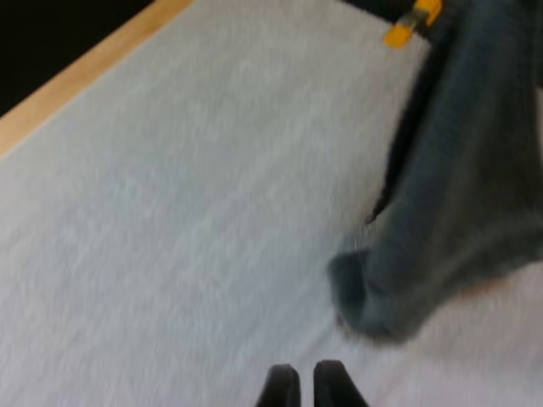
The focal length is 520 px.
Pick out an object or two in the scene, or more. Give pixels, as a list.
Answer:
- towel [449,213]

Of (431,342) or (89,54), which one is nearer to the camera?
(431,342)

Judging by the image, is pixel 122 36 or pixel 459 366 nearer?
pixel 459 366

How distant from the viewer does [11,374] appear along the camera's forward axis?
45.5 cm

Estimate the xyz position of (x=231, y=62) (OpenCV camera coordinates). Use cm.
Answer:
(-5.8, -17.2, 59.1)

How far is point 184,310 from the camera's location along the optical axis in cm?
47.1

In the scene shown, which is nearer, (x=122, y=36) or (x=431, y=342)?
(x=431, y=342)

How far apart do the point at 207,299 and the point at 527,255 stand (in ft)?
0.960

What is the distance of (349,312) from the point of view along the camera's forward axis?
1.509ft

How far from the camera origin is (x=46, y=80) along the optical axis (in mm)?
633

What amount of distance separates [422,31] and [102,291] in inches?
17.75

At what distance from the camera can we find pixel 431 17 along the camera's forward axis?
62.8 centimetres

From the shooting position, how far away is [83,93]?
23.76 inches

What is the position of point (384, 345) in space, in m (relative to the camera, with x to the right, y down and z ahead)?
(0.088, 0.114, 0.446)

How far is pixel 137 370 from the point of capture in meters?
0.450

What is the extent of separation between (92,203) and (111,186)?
0.026 meters

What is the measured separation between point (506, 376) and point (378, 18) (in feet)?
1.398

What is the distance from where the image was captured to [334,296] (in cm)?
46.8
